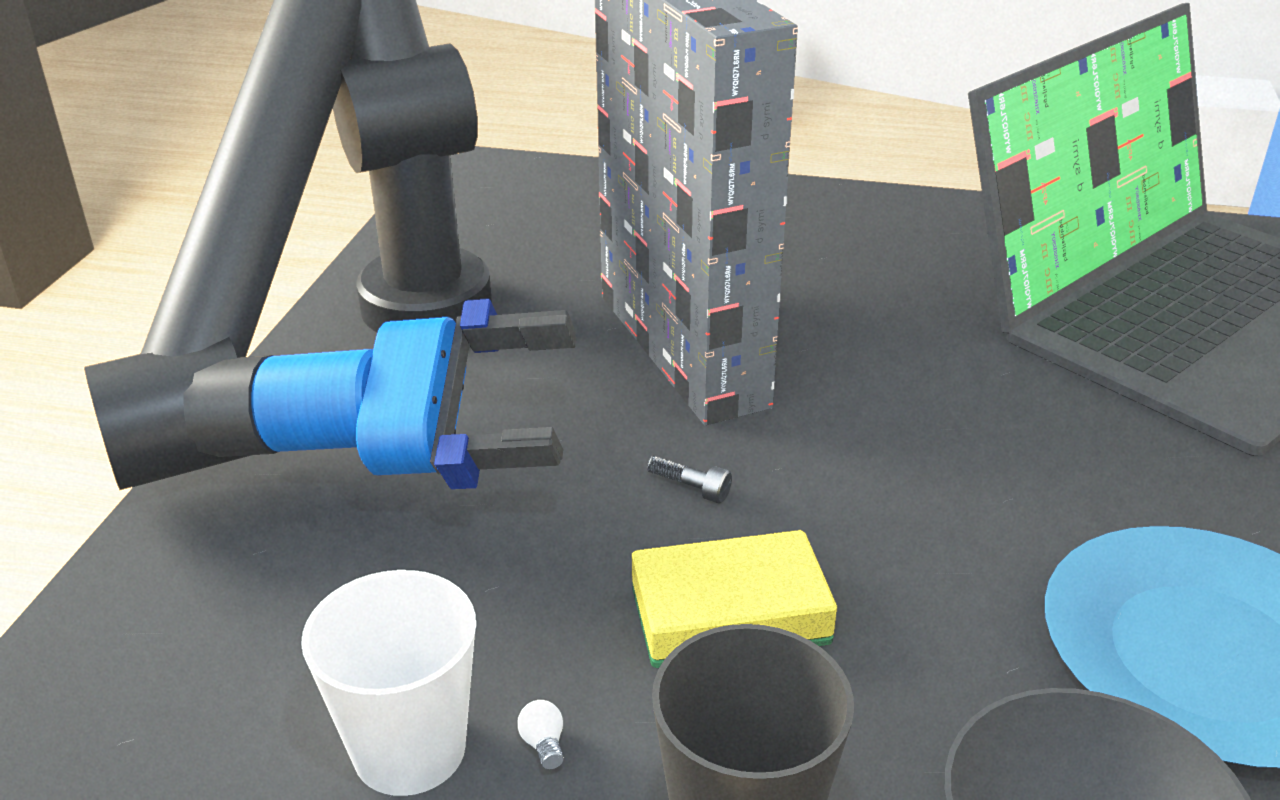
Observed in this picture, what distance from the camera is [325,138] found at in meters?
3.228

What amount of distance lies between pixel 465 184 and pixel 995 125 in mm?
529

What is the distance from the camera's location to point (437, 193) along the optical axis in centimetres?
95.6

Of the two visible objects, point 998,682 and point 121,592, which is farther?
point 121,592

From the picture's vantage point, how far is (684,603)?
2.338 ft

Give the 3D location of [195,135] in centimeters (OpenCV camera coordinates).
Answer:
(-115.0, -68.5, 324.9)

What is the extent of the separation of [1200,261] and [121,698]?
2.960 ft

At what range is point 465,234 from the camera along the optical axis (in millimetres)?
1150

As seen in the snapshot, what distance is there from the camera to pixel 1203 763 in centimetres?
61.4

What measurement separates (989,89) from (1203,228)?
32.0 centimetres

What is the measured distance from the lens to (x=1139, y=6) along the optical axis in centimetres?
303.0

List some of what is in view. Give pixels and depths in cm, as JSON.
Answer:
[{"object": "laptop", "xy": [1128, 234], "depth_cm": 107.4}, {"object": "bulb", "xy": [543, 731], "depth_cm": 65.2}]

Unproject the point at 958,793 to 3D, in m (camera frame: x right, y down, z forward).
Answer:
(0.154, 0.190, 0.607)

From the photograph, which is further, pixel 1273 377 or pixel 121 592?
pixel 1273 377

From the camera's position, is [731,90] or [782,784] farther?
[731,90]

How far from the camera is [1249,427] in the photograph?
87.9 centimetres

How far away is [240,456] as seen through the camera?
81.7 centimetres

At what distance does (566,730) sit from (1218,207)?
2.661 meters
